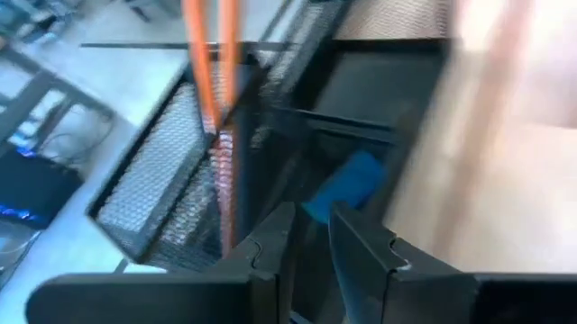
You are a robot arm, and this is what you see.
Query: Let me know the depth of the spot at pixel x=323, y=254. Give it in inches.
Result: 7.1 in.
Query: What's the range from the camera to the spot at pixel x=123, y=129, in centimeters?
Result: 230.6 cm.
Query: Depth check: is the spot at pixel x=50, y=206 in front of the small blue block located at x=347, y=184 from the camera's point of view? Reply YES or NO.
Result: NO.
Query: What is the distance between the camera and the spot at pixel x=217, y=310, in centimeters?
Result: 3.6 cm.
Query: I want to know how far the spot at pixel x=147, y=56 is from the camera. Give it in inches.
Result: 101.4 in.
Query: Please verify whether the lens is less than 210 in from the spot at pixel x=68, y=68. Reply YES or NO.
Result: YES.
